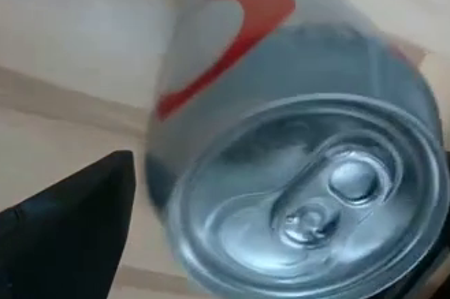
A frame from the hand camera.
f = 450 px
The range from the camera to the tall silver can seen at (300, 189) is 84 mm.
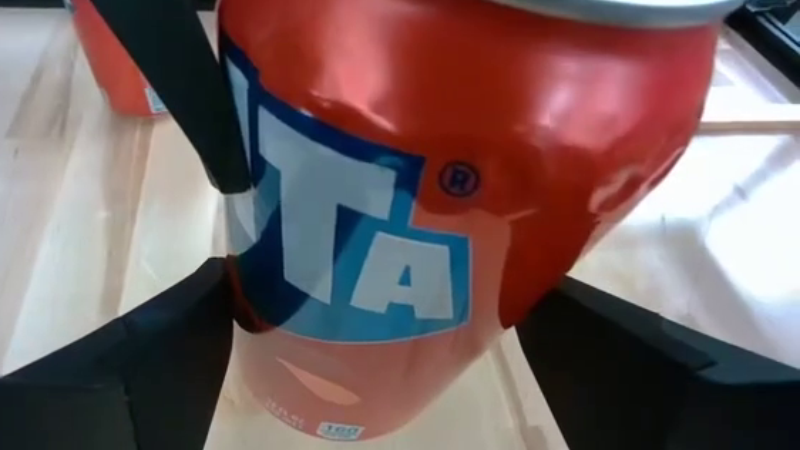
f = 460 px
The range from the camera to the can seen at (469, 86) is 54 mm.
